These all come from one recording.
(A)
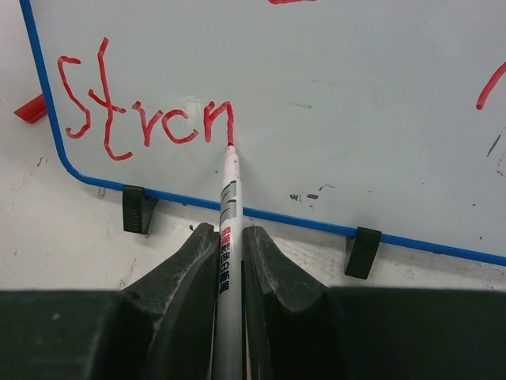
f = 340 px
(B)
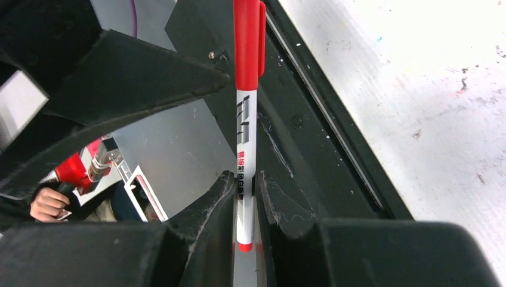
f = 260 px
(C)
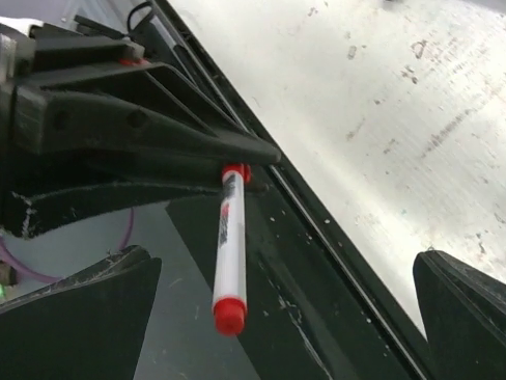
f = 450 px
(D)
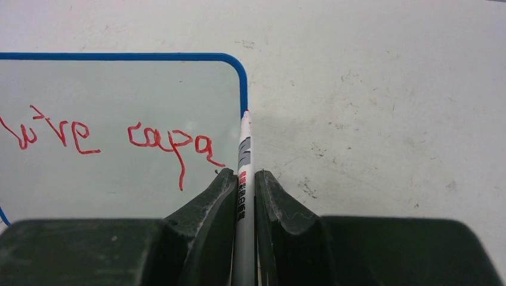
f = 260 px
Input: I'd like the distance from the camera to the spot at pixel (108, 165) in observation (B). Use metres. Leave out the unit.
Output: 0.712
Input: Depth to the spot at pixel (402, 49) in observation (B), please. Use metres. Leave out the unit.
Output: 0.186
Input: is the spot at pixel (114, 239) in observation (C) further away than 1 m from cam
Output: No.
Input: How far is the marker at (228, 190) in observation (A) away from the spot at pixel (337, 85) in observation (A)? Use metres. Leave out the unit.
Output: 0.071
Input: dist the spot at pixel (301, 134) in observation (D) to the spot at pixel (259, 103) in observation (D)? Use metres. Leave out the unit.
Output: 0.083
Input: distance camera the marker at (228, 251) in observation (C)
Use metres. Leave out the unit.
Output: 0.156
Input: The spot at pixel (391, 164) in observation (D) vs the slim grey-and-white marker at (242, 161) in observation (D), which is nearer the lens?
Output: slim grey-and-white marker at (242, 161) in observation (D)
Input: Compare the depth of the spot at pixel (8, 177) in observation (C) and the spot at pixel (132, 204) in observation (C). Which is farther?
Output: spot at pixel (132, 204) in observation (C)
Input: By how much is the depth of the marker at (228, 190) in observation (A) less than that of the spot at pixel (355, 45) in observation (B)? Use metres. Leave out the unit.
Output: 0.047
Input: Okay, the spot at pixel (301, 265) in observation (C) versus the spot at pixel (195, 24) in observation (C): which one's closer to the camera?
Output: spot at pixel (301, 265) in observation (C)
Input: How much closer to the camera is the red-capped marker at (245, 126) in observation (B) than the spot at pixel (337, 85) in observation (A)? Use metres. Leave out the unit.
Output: 0.032
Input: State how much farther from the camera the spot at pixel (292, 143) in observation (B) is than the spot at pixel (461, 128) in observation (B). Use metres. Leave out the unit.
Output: 0.102
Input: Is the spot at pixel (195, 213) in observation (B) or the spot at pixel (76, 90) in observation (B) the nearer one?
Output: spot at pixel (195, 213) in observation (B)
